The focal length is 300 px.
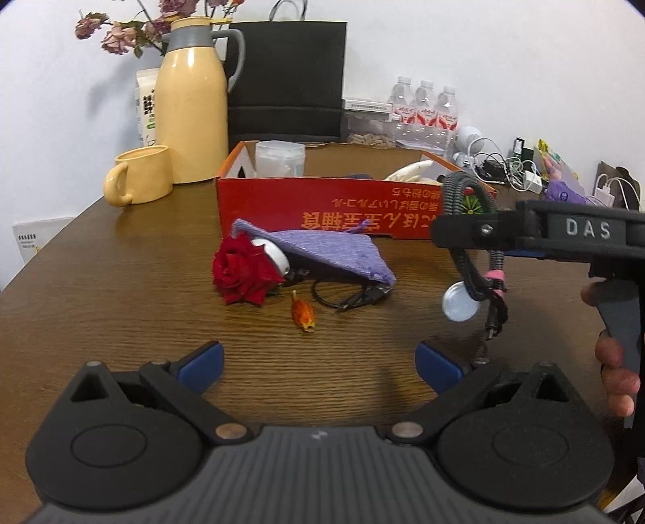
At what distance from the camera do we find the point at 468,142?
0.66 meters

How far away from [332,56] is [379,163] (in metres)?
0.26

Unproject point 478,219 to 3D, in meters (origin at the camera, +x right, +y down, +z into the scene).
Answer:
(0.081, -0.025, 0.137)

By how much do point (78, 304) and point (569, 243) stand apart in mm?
350

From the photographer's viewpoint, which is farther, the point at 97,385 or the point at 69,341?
the point at 69,341

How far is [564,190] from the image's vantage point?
518 millimetres

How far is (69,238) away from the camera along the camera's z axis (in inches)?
12.29

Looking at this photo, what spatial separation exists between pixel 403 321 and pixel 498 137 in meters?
0.80

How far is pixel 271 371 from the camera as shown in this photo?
179mm

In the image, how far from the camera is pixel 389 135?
1.962 feet

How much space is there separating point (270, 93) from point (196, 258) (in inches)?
17.36

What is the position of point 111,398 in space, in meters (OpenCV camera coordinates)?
(-0.059, 0.037, 0.064)

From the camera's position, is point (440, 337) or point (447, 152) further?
point (447, 152)

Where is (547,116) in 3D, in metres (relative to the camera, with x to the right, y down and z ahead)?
(0.731, -0.491, 0.669)

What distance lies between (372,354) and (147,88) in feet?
2.01

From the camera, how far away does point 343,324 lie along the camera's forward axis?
0.22m

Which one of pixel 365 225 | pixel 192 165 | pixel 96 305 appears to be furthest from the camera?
pixel 192 165

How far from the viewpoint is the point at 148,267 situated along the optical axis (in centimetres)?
26.6

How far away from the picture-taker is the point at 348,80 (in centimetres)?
63.1

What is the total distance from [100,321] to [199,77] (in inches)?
16.26

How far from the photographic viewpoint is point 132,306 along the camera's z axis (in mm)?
218

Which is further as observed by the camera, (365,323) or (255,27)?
(255,27)

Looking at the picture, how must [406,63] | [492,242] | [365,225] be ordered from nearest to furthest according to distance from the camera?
[492,242] → [365,225] → [406,63]
